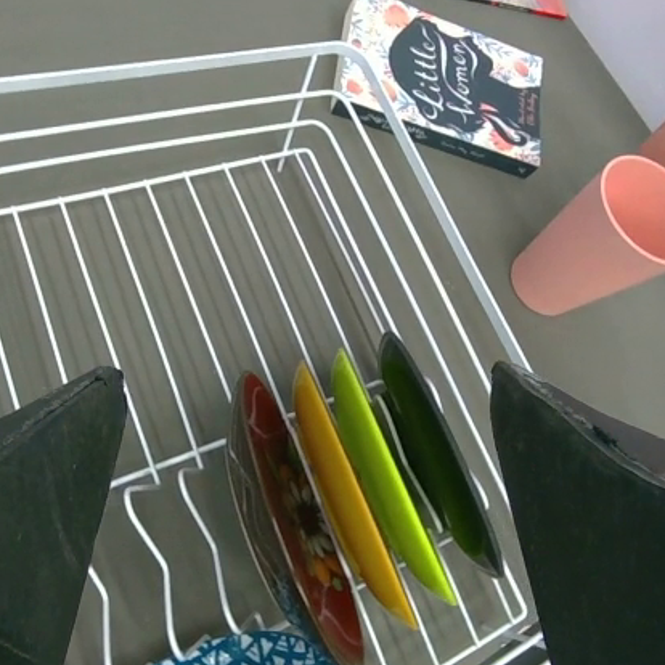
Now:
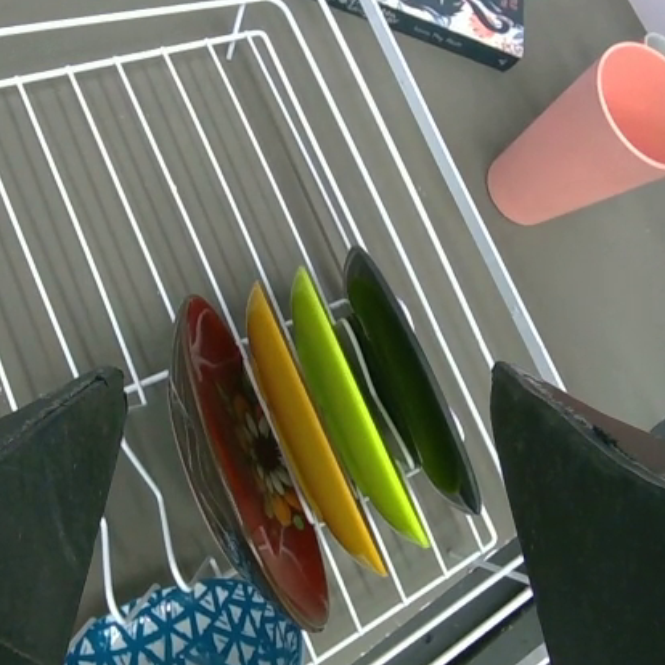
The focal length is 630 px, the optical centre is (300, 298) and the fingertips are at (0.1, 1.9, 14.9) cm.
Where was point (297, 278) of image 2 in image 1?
[337, 358]
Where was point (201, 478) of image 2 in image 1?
[256, 530]
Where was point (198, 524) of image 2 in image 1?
[248, 583]
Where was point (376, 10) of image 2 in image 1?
[400, 126]
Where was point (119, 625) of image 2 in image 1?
out of view
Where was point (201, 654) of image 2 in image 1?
out of view
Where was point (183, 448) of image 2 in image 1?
[241, 507]
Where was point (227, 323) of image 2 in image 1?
[275, 399]
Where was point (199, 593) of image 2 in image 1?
[246, 644]
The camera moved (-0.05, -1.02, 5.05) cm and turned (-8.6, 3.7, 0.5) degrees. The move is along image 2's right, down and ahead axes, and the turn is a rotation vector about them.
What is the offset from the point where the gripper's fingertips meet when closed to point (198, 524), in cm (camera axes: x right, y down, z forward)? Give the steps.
Match in image 1: (248, 583)
Lens distortion: small
With the camera's turn undone = (248, 583) rotated by (8.6, -3.7, -0.5) degrees = (213, 478)
Disparity in y = 478 - 524 = -46 px
Pixels from centre = 478 - 298 = 180 px
Depth = (focal length * move down - pixels from centre * move ahead) / disparity = (630 * (-1.02) - 180 * 5.05) / (-46) = (-642.6 - 909) / (-46) = -1551.6 / (-46) = 33.7 cm
Right of the camera = (x - centre x) * depth / focal length = (198 - 300) * 33.7 / 630 = -5.5 cm
Down from the camera = (y - centre y) * depth / focal length = (524 - 298) * 33.7 / 630 = 12.1 cm
From the fingertips = (right, down, depth) - fingertips = (-5.5, 12.1, 33.7) - (0.1, 1.9, 14.9) = (-5.6, 10.2, 18.8) cm
Is that point where the fingertips would close? no
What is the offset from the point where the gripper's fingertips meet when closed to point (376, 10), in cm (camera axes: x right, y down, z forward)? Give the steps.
Match in image 1: (400, 126)
Lens distortion: too large to triangulate
Estimated depth ≈ 33.9 cm
Right of the camera = (x - centre x) * depth / focal length = (376 - 300) * 33.9 / 630 = 4.1 cm
Down from the camera = (y - centre y) * depth / focal length = (10 - 298) * 33.9 / 630 = -15.5 cm
From the fingertips = (right, down, depth) - fingertips = (4.1, -15.5, 33.9) - (0.1, 1.9, 14.9) = (4.0, -17.4, 19.0) cm
Is that point where the fingertips would close? no
